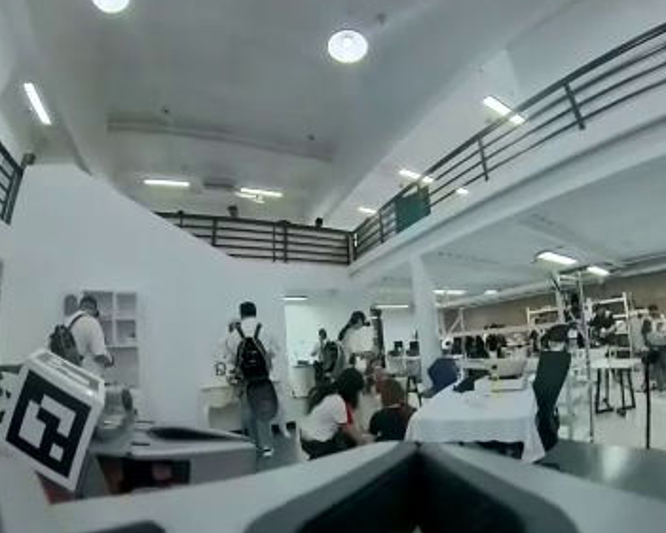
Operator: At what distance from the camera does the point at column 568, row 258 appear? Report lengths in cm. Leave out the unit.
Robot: 358.9
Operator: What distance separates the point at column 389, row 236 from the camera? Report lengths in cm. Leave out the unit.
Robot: 494.7
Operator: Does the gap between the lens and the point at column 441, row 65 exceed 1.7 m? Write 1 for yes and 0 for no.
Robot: 1
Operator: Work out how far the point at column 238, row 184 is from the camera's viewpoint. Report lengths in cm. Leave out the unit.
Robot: 743.4
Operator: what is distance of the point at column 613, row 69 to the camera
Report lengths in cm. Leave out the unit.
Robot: 160.3
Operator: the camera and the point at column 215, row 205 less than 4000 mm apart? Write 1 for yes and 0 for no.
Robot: 0
